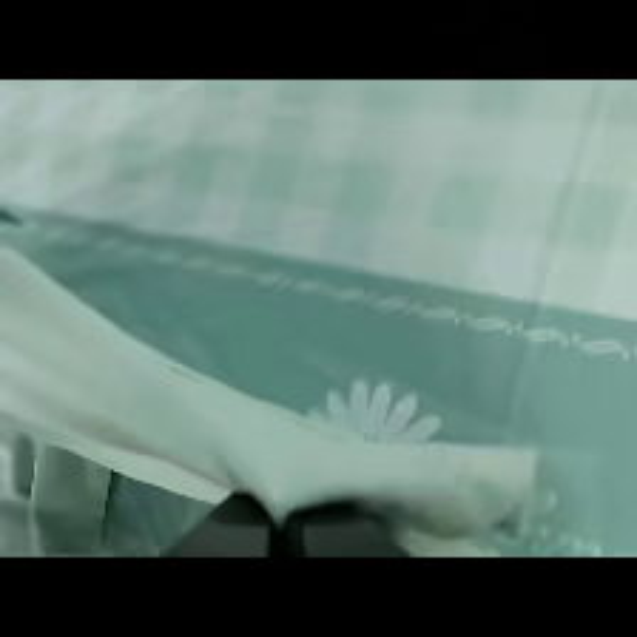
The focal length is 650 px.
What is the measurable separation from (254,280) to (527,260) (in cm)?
19.9

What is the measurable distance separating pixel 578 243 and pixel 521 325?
0.210 feet

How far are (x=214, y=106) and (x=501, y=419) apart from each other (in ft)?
1.189

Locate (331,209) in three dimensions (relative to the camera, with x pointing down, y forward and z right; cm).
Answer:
(-11.3, 50.6, 4.2)

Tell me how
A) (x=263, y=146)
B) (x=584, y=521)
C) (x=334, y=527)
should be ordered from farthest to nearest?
(x=263, y=146)
(x=584, y=521)
(x=334, y=527)

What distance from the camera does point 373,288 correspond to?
1.564 feet

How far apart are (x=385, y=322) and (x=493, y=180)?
12.5cm

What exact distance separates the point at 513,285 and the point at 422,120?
0.480ft

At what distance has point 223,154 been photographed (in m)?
0.561

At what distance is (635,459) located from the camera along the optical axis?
388 mm

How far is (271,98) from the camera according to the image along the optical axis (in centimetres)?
55.1

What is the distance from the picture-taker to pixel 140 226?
1.852 feet

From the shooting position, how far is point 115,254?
561 millimetres

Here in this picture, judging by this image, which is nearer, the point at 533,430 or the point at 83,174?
the point at 533,430

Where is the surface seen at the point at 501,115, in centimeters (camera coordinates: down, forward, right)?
(-16.9, 46.3, 16.0)

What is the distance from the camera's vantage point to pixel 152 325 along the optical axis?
0.524 metres

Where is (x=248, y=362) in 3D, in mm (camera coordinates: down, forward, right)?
(7, 489, -21)

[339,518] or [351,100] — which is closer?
[339,518]

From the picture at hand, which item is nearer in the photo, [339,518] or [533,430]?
[339,518]

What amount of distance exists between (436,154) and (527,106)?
0.221 feet

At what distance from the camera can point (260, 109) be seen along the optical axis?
0.554 meters

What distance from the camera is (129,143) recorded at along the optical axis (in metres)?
0.594

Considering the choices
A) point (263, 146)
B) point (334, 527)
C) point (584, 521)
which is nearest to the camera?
point (334, 527)
